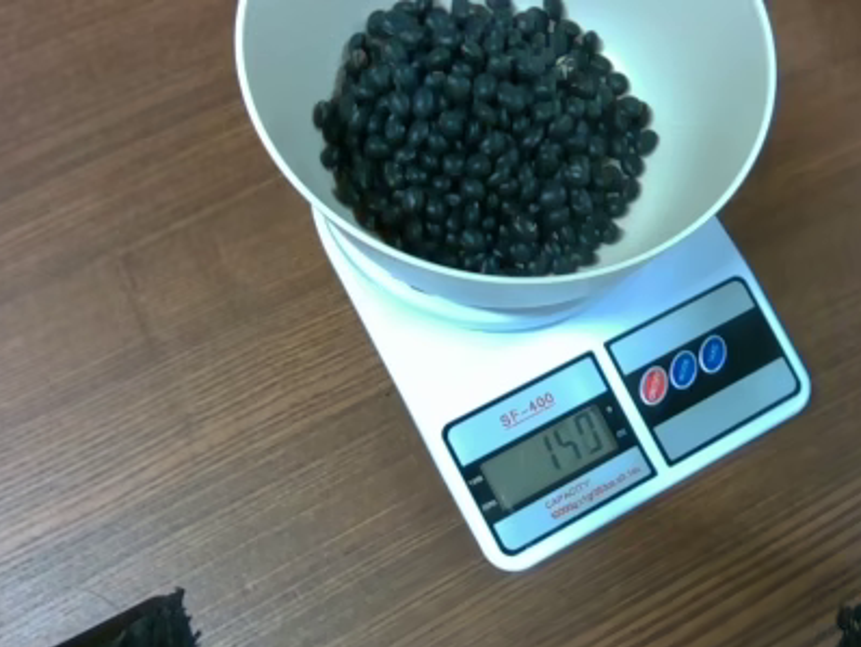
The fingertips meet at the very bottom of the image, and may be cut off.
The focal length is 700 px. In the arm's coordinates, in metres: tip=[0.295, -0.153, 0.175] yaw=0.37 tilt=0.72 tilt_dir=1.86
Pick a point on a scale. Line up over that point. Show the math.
Scale: at (580, 401)
Where the gripper would land: (499, 600)
Error right in the image: about 0.029 m
Error up in the image: about 0.076 m
Image right, in the arm's axes = (cos(yaw), sin(yaw)) = (cos(0.37), sin(0.37)) = (0.932, 0.362)
Image up, in the arm's axes = (-sin(yaw), cos(yaw)) = (-0.362, 0.932)
Move = error right * image right + error up * image up = 0.029 * (0.932, 0.362) + 0.076 * (-0.362, 0.932) = (0.000, 0.081) m
Target = tip + move = (0.295, -0.153) + (0.000, 0.081) = (0.295, -0.072) m
Length of the move = sqrt(0.000^2 + 0.081^2) = 0.081 m
Lined up before the move (within 0.02 m)? 0.081 >= 0.02, so no
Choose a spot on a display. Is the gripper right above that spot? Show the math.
Display: at (574, 442)
Where the gripper would land: (499, 600)
Error right in the image: about 0.027 m
Error up in the image: about 0.059 m
Image right, in the arm's axes = (cos(yaw), sin(yaw)) = (cos(0.37), sin(0.37)) = (0.932, 0.362)
Image up, in the arm's axes = (-sin(yaw), cos(yaw)) = (-0.362, 0.932)
Move = error right * image right + error up * image up = 0.027 * (0.932, 0.362) + 0.059 * (-0.362, 0.932) = (0.004, 0.065) m
Target = tip + move = (0.295, -0.153) + (0.004, 0.065) = (0.299, -0.088) m
Length of the move = sqrt(0.004^2 + 0.065^2) = 0.065 m
Lined up (within 0.02 m)? 0.065 >= 0.02, so no
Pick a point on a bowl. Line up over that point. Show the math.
Bowl: at (691, 50)
Where the gripper would land: (499, 600)
Error right in the image: about 0.066 m
Error up in the image: about 0.200 m
Image right, in the arm's axes = (cos(yaw), sin(yaw)) = (cos(0.37), sin(0.37)) = (0.932, 0.362)
Image up, in the arm's axes = (-sin(yaw), cos(yaw)) = (-0.362, 0.932)
Move = error right * image right + error up * image up = 0.066 * (0.932, 0.362) + 0.200 * (-0.362, 0.932) = (-0.011, 0.210) m
Target = tip + move = (0.295, -0.153) + (-0.011, 0.210) = (0.284, 0.057) m
Length of the move = sqrt((-0.011)^2 + 0.210^2) = 0.210 m
Lined up before the move (within 0.02 m)? 0.210 >= 0.02, so no
